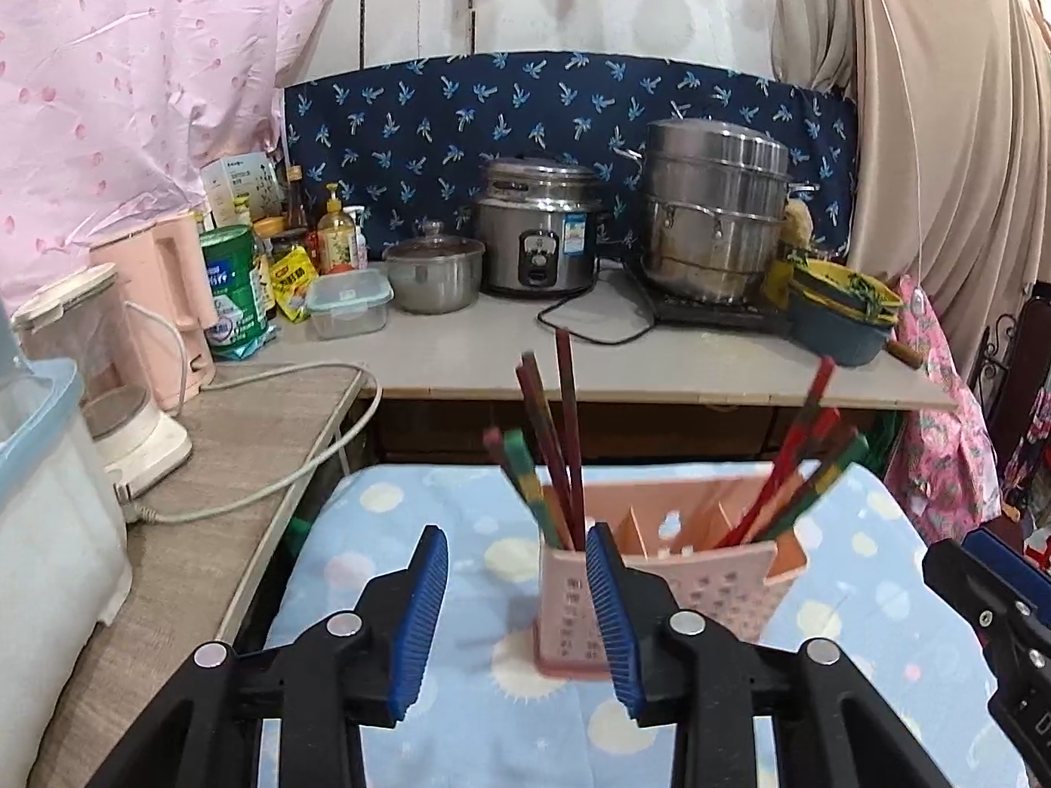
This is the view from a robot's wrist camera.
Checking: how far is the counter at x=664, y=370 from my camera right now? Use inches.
25.5 in
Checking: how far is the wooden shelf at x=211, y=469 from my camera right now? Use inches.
15.9 in
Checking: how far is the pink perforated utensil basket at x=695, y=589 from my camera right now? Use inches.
9.7 in
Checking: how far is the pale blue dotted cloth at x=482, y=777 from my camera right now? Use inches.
9.4 in
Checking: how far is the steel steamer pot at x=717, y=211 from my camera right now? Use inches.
25.9 in
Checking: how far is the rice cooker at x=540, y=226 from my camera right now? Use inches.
30.7 in
